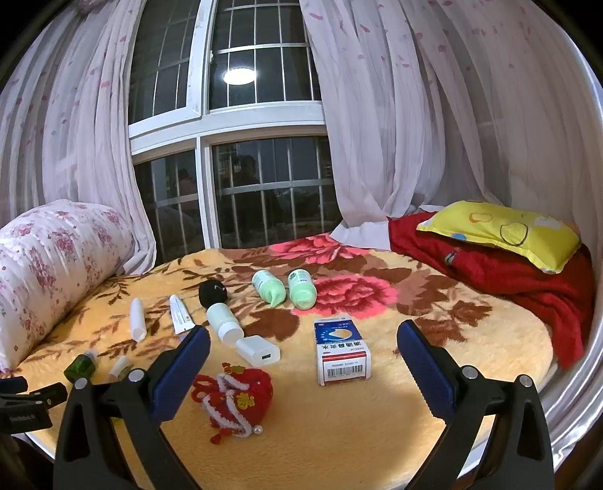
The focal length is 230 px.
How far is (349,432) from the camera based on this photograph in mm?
139

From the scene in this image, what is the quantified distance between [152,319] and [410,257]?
2.035 feet

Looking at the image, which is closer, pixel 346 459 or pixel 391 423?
pixel 346 459

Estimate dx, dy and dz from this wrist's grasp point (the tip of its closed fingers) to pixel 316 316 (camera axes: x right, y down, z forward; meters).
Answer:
(0.019, 0.053, 0.243)

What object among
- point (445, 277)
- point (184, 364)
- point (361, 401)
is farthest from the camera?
point (445, 277)

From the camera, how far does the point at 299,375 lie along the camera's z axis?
0.23 metres

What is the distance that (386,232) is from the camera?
0.65 m

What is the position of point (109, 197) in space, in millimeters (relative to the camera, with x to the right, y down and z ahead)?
(-681, -227, 578)

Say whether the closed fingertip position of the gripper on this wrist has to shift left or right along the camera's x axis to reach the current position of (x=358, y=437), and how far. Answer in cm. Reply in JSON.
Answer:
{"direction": "right", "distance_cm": 4.0}

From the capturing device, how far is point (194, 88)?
1.689 ft

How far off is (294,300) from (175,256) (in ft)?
2.19

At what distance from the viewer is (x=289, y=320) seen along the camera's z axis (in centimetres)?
37.0

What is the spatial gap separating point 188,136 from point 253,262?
446mm

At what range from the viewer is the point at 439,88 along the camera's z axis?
0.56m

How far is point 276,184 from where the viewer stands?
32.10 inches

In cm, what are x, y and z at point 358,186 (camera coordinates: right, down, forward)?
(15.3, -20.9, 61.1)

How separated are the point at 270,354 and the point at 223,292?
18.5 centimetres

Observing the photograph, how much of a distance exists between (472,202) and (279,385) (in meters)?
0.60

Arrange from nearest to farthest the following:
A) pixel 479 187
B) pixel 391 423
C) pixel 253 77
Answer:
pixel 391 423 → pixel 479 187 → pixel 253 77

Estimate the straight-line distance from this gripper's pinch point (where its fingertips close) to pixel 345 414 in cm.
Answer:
9.7

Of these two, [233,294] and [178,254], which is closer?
[233,294]

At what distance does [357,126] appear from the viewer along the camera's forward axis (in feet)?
1.87

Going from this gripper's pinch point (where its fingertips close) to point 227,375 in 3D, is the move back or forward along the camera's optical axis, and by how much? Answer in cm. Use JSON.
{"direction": "forward", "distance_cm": 3.3}

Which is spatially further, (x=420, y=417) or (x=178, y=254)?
(x=178, y=254)

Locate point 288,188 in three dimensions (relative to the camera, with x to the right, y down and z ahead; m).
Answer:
(-0.058, -0.270, 0.826)

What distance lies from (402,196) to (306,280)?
48.8 centimetres

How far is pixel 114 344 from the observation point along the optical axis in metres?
0.28
